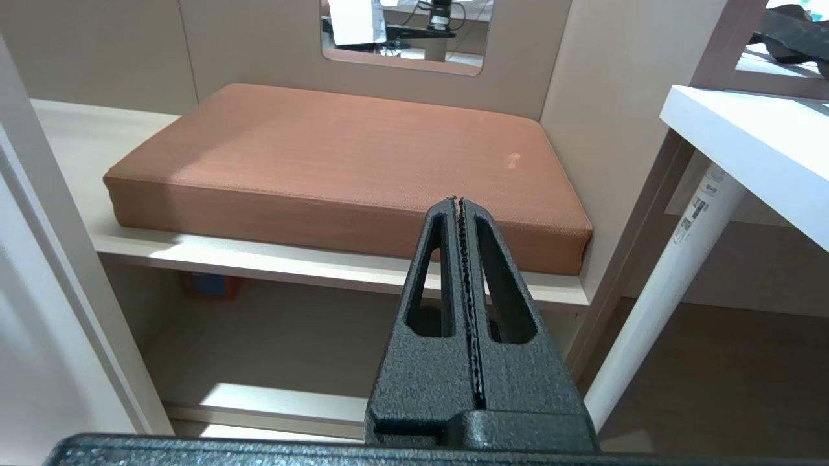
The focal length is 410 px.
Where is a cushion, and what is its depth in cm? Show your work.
Pixel: (350, 162)
Edge pixels: (134, 149), (578, 199)
Span in pixels = √((578 − 134)² + (199 − 149)²) = 447 px
Actual span ≈ 65.0 cm
Distance from the camera = focal length × actual span / span in pixels = 410 × 65.0 / 447 = 59.6 cm
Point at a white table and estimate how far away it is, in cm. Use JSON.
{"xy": [744, 136], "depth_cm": 29.9}
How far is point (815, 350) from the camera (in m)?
1.04
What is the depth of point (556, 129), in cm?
78.1
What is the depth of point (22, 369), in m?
0.53
